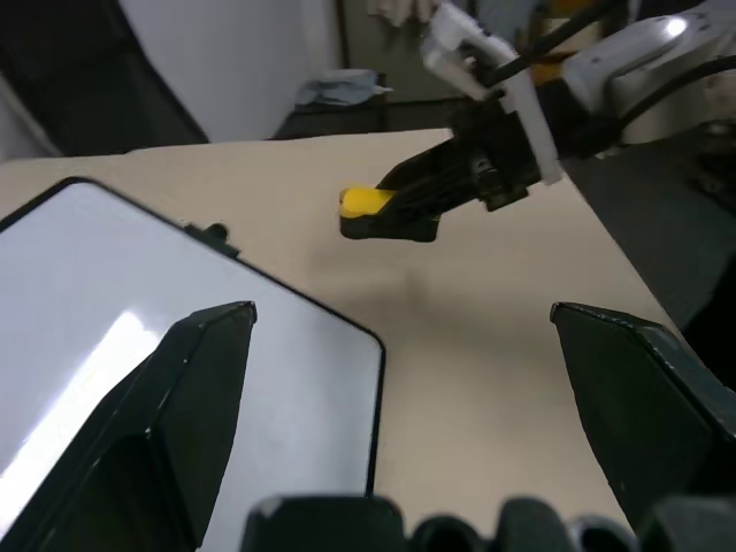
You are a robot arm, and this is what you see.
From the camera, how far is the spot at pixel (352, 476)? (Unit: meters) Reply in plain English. Looks like 0.21 m.
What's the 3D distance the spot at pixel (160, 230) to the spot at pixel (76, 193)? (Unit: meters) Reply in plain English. The distance is about 0.04 m.
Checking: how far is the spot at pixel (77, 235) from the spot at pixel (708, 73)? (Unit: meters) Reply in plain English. I'd say 0.32 m.
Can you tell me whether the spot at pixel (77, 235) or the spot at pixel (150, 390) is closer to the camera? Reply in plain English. That would be the spot at pixel (150, 390).
